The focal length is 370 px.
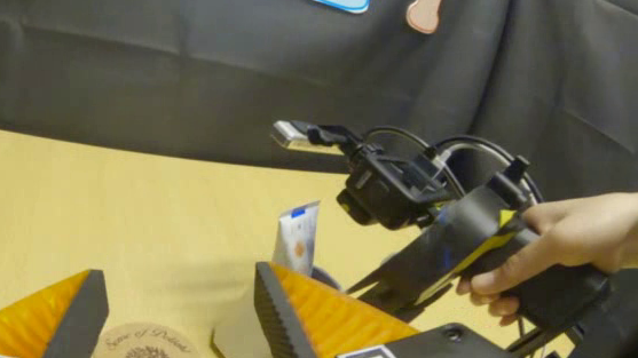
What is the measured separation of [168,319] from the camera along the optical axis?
0.381m

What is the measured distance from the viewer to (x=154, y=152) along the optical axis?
77.9cm

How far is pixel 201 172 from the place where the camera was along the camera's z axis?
723mm

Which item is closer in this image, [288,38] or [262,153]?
[288,38]

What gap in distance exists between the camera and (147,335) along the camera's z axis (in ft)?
1.128

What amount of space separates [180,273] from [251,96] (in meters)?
0.526

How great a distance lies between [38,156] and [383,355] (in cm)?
66.8

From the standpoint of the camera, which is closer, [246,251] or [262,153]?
[246,251]

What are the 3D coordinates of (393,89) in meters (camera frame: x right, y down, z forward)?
(0.230, -0.279, 1.042)

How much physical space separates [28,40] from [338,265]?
30.43 inches

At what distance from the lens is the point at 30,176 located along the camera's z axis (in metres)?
0.455

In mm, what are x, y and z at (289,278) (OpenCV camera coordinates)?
(-10, 47, 150)

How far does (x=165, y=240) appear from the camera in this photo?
49.8cm

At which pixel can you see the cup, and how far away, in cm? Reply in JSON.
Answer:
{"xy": [237, 340], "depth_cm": 36.2}

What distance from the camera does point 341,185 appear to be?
95.0 cm

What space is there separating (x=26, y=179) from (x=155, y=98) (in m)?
0.357

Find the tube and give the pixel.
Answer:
(297, 237)

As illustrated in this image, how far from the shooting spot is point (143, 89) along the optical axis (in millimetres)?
689

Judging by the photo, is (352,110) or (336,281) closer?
(336,281)
